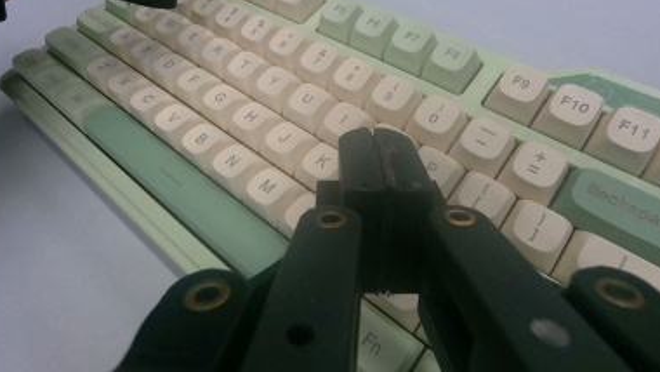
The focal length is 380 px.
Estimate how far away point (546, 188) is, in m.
0.118
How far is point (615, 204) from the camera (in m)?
0.111
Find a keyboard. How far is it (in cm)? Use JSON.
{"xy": [195, 99], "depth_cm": 16.2}
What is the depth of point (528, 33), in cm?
20.6
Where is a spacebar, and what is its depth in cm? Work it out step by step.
Position in the image: (237, 235)
Endpoints: (166, 208), (198, 170)
Size in the image = √((198 - 166)² + (208 - 170)²) = 50 px
Real size ≈ 1.7 cm
Distance = focal length × real size / size in the image = 380 × 1.7 / 50 = 12.9 cm
